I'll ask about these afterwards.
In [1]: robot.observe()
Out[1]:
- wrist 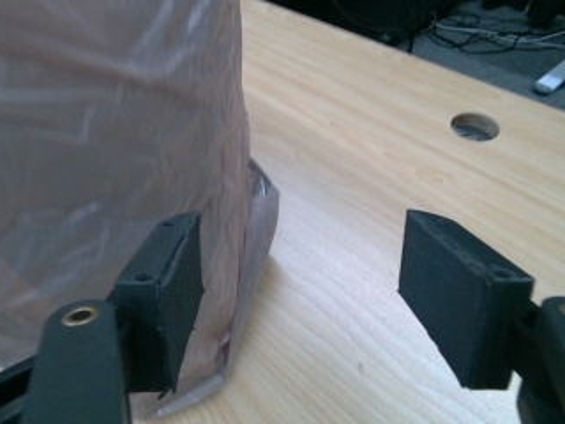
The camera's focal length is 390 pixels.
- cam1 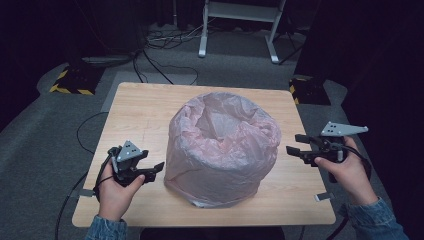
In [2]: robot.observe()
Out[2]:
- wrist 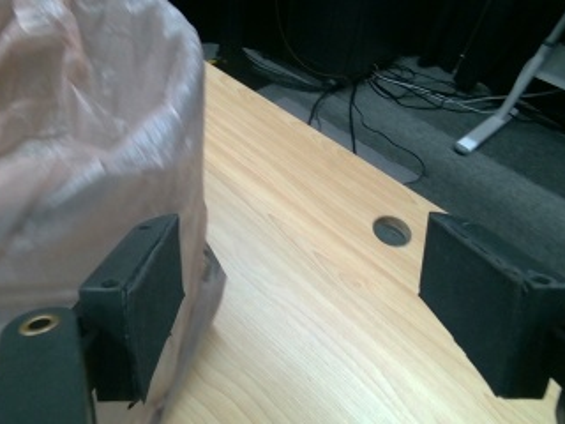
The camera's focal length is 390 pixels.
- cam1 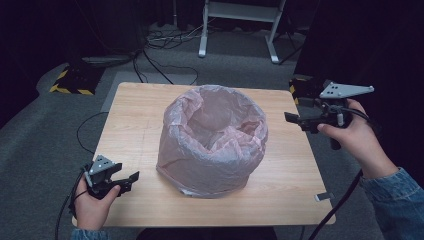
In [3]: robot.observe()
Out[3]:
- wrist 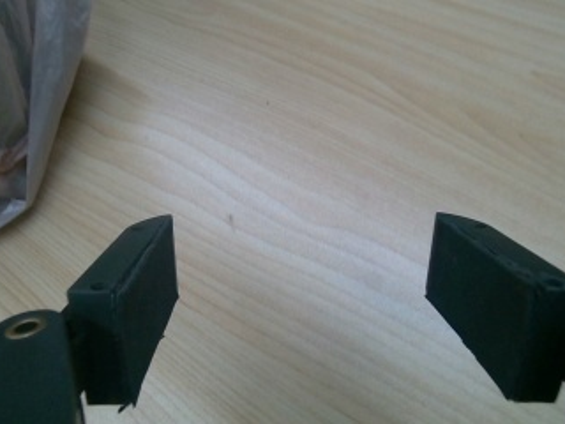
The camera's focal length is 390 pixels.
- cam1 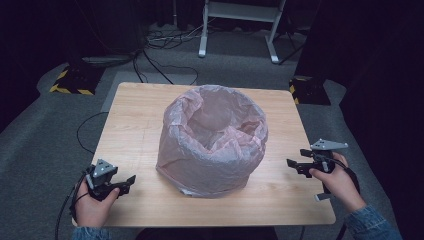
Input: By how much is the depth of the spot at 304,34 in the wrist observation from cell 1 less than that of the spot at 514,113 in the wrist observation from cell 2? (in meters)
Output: 1.310 meters
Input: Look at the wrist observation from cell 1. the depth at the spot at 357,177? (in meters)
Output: 0.392 meters
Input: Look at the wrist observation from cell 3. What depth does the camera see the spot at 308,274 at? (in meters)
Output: 0.185 meters
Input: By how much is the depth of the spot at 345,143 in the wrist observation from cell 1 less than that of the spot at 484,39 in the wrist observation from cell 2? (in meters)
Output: 1.446 meters
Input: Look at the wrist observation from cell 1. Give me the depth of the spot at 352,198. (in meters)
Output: 0.375 meters
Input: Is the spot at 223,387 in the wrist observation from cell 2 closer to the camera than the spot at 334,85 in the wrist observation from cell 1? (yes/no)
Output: yes
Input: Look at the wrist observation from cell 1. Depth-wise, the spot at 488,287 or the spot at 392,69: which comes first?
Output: the spot at 488,287
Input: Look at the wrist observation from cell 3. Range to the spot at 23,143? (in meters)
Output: 0.203 meters
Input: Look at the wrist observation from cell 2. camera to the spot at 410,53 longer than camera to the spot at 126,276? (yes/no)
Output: yes
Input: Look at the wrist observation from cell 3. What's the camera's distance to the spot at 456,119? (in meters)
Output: 0.232 meters
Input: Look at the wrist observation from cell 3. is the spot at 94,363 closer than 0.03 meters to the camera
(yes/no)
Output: no
